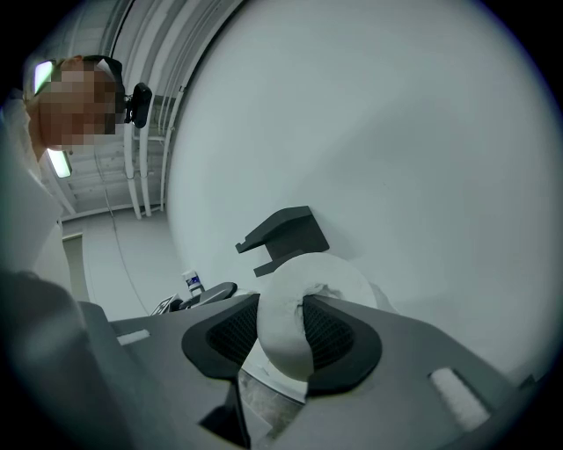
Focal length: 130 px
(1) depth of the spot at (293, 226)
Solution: Roughly 0.29 metres from the viewpoint.
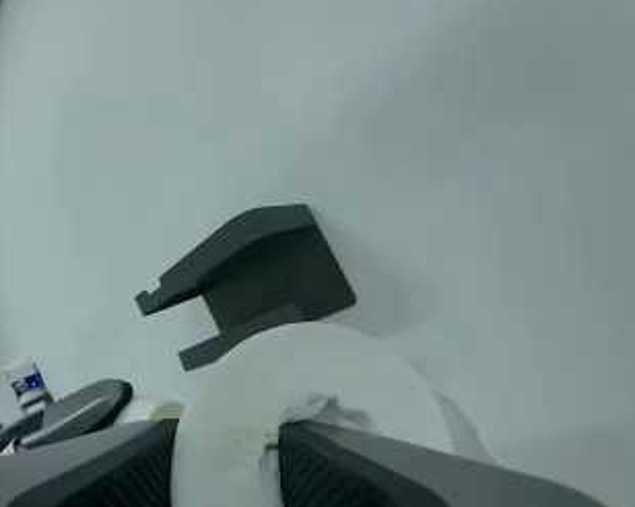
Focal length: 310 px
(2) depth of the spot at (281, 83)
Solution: Roughly 0.25 metres from the viewpoint.
